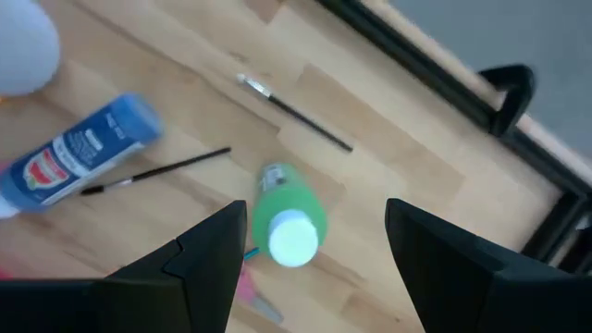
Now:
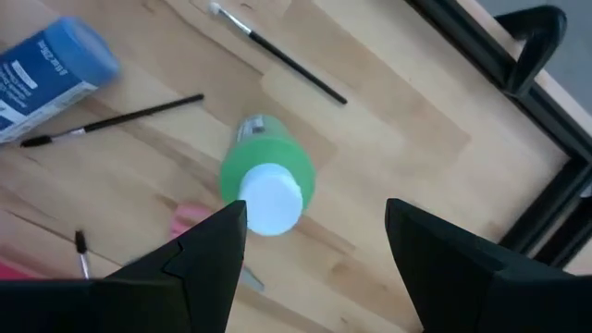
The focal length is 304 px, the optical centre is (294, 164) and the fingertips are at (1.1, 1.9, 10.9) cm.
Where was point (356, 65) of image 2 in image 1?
[359, 118]
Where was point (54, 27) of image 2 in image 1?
[118, 102]
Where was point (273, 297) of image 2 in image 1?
[290, 328]
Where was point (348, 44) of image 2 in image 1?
[351, 101]
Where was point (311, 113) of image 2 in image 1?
[322, 160]
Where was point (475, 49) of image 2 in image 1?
[462, 102]
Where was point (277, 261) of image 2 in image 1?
[295, 294]
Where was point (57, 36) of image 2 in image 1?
[121, 109]
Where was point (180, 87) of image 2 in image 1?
[211, 142]
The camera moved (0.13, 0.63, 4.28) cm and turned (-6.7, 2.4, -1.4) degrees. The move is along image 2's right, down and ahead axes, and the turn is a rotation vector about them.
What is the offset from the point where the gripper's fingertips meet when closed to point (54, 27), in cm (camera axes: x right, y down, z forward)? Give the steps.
Match in image 1: (118, 102)
Lens distortion: small
Without the rotation = (118, 102) rotated by (6.7, -2.4, 1.4) degrees = (96, 57)
Parallax in x = 96 − 54 = 42 px
Pixels from centre = 96 − 294 = -198 px
Depth = (focal length × move right − pixels from centre × move ahead) / parallax = (304 × 0.13 − (-198) × 4.28) / 42 = (39.52 − (-847.44)) / 42 = 886.96 / 42 = 21.1 cm
Right of the camera ≈ -16.9 cm
Down from the camera ≈ -9.7 cm
From the fingertips = (right, down, depth) − fingertips = (-16.9, -9.7, 21.1) − (1.1, 1.9, 10.9) = (-18.0, -11.6, 10.2) cm
Would the fingertips close on that exact spot? no
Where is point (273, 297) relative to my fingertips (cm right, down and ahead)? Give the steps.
Match in image 1: (290, 328)
Lens distortion: small, but the point shifts too little to triangulate reliably
Estimated depth ≈ 32.7 cm
Right of the camera = (x − centre x) × depth / focal length = (273 − 294) × 32.7 / 304 = -2.3 cm
Down from the camera = (y − centre y) × depth / focal length = (297 − 164) × 32.7 / 304 = 14.3 cm
From the fingertips = (right, down, depth) − fingertips = (-2.3, 14.3, 32.7) − (1.1, 1.9, 10.9) = (-3.4, 12.4, 21.8) cm
Would the fingertips close on that exact spot? no
